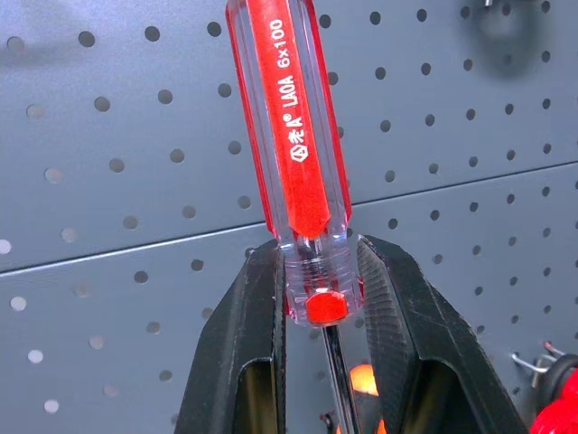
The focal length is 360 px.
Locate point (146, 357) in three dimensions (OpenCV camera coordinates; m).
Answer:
(-0.071, 0.070, 0.178)

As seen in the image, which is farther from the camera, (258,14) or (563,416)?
(563,416)

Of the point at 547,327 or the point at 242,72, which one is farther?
the point at 547,327

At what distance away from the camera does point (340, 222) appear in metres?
0.103

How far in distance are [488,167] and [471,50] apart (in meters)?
0.068

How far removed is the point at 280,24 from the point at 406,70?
120mm

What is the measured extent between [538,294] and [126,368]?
0.255 m

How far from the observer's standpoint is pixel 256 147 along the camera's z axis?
4.06 inches

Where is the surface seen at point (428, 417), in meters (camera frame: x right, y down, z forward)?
(0.025, 0.035, 0.062)

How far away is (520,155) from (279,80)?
188 mm

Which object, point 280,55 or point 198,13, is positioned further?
point 198,13

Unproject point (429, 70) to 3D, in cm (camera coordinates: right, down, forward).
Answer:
(7.7, -8.1, 19.3)

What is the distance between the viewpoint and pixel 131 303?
17.2cm

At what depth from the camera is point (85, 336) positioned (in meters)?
0.170

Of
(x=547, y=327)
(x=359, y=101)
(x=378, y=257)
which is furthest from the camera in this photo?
(x=547, y=327)

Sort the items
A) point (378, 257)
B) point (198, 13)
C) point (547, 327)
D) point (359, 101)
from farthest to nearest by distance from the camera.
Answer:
point (547, 327), point (359, 101), point (198, 13), point (378, 257)

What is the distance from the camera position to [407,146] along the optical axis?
0.643ft

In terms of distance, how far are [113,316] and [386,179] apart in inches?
6.15

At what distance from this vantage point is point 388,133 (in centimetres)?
19.2

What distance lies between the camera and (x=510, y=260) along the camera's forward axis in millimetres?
225

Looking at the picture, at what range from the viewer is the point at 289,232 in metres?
0.102

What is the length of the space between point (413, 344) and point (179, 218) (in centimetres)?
13.4

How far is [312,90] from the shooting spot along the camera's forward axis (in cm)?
9.8
